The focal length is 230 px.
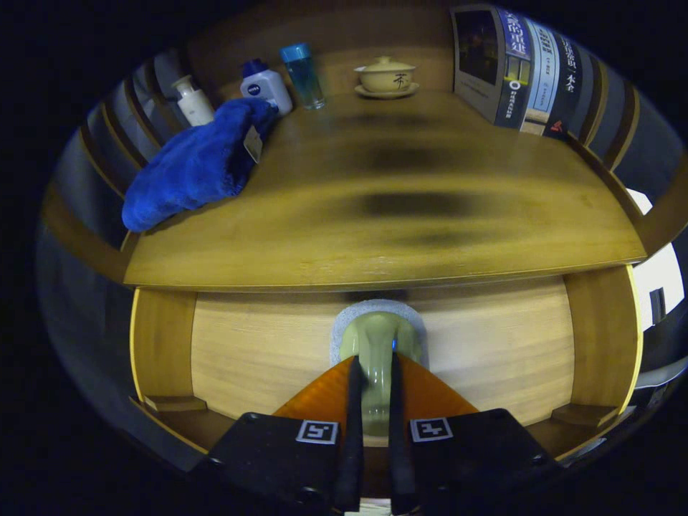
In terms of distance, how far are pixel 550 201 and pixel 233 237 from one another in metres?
0.250

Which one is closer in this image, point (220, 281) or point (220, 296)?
point (220, 281)

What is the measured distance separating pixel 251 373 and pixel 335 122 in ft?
1.160

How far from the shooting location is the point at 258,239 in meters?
0.161

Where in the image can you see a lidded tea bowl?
(386, 76)

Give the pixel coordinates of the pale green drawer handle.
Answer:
(378, 344)

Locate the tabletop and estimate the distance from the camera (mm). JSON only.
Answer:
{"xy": [412, 237], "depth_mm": 135}

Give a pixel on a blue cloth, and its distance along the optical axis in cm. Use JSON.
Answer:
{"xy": [194, 168], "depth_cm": 14.9}

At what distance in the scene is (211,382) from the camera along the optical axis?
239mm

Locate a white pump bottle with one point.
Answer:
(194, 102)

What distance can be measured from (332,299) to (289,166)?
0.166 meters

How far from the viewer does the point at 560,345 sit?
0.164 metres

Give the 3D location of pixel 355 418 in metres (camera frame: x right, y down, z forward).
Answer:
(0.002, 0.069, 0.069)

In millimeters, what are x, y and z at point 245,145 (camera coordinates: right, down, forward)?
(-96, -119, 181)

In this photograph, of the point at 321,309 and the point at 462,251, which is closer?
the point at 462,251

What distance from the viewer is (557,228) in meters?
0.113

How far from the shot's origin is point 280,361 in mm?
236

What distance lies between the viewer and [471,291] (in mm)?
228

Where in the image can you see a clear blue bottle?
[302,76]

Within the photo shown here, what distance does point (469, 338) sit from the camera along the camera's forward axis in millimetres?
203

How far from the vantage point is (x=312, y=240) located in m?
0.149

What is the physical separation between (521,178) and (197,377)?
0.465m

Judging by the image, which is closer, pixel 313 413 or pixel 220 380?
pixel 313 413
